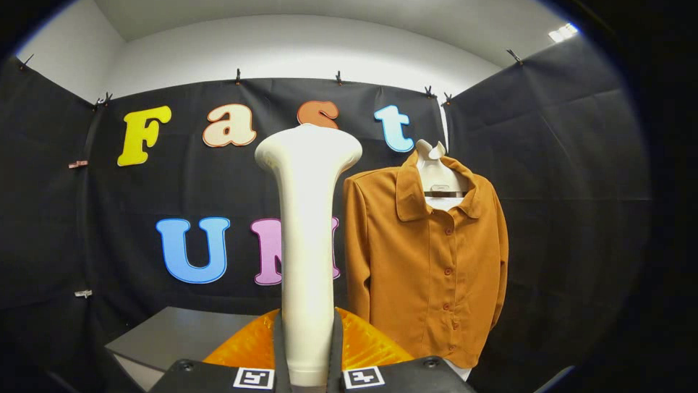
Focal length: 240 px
the orange-brown buttoned shirt seen at 427,263–the spot at pixel 227,356 distance: 438 millimetres
how much farther the spot at pixel 236,205 is than the cream-white garment steamer seen at 307,226: 723 millimetres
camera range to the spot at pixel 166,140: 764 millimetres
estimated 3D distance, the grey table seen at 174,338 to the cream-white garment steamer seen at 307,226: 516 millimetres
the orange-brown buttoned shirt seen at 427,263 depth from viewpoint: 443 millimetres
more distant: the grey table seen at 174,338 or the spot at pixel 294,108: the spot at pixel 294,108
the spot at pixel 227,356 compared to the spot at pixel 321,61, nearer: the spot at pixel 227,356
distance camera to the spot at pixel 384,332: 386 millimetres
